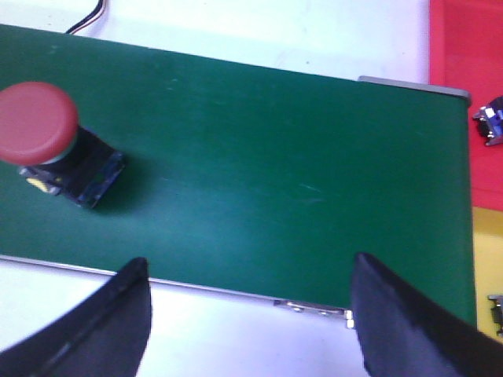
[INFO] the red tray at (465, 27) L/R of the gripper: right
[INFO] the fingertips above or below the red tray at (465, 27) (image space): below
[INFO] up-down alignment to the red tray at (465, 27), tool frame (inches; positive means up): 3
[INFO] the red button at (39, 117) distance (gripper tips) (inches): 5
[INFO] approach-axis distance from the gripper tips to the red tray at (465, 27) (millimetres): 297
